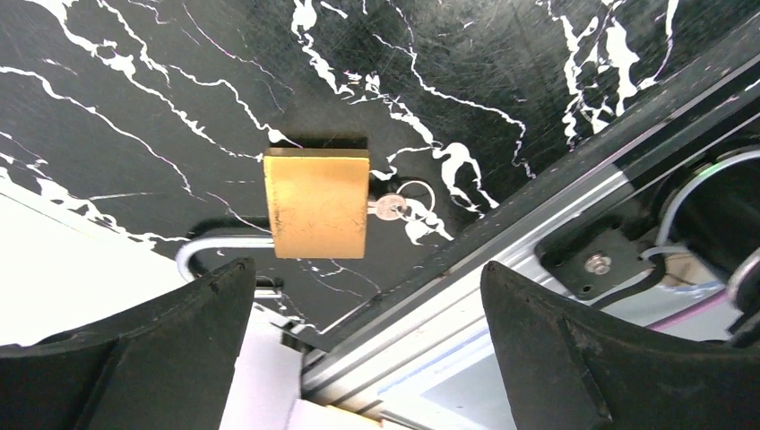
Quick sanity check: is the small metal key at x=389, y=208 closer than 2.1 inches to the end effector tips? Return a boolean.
false
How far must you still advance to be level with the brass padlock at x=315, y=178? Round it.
The approach depth from the fingertips to the brass padlock at x=315, y=178 is about 5 centimeters.
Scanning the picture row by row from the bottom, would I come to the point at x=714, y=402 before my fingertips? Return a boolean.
True.
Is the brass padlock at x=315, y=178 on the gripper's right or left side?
To reach the brass padlock at x=315, y=178, the hand has to go left.
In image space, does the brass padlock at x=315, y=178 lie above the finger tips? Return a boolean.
True.
